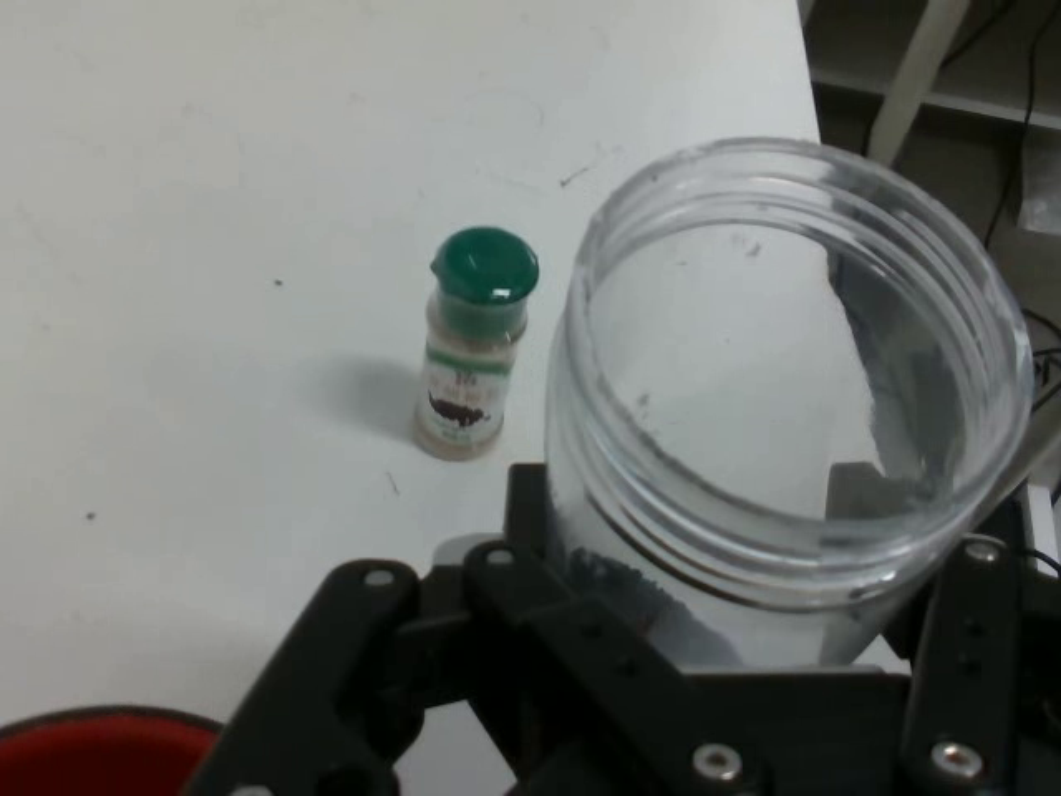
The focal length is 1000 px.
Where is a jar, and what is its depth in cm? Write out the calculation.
Position in the image: (484, 266)
Opposite edges: (428, 333), (514, 354)
Size in pixels = √((514 − 428)² + (354 − 333)²) = 89 px
Physical size ≈ 3.2 cm
Distance = focal length × physical size / size in pixels = 1000 × 3.2 / 89 = 36.0 cm
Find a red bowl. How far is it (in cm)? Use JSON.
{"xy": [93, 750], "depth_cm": 28.2}
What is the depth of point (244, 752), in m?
0.10
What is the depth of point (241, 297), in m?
0.46
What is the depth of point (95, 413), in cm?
41.2
